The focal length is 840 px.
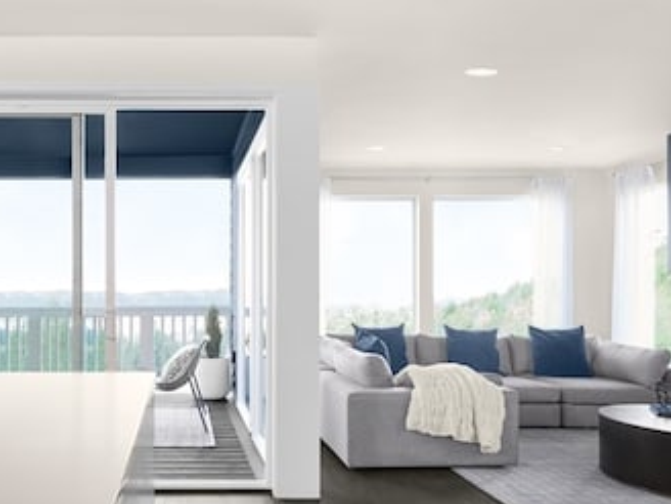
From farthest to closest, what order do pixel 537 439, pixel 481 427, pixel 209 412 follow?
pixel 209 412 > pixel 537 439 > pixel 481 427

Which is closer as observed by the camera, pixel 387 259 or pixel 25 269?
pixel 25 269

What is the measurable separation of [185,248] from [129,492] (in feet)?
23.3

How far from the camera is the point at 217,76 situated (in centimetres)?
459

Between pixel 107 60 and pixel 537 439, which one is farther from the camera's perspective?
pixel 537 439

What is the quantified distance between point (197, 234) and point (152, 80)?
12.9ft

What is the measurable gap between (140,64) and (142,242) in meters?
4.01

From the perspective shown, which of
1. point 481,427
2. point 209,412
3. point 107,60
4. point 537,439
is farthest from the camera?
point 209,412

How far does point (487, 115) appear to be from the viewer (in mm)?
6745

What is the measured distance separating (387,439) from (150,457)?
133 inches

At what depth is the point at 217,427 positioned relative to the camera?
6.90m

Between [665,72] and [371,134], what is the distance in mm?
2455

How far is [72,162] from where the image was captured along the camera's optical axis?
4725 millimetres

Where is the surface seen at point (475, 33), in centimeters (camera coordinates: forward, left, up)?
(465, -72, 114)

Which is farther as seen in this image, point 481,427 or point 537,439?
point 537,439

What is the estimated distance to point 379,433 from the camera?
213 inches

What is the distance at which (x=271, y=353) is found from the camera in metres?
4.63

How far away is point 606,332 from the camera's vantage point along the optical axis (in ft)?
30.1

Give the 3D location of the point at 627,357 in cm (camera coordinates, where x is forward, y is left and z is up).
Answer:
(748, -243, -90)

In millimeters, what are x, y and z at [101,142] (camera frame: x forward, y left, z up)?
(4763, 1349, 633)

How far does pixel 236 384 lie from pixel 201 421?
1.07 meters

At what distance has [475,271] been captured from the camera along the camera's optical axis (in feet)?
30.1

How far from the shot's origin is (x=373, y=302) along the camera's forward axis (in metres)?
8.93
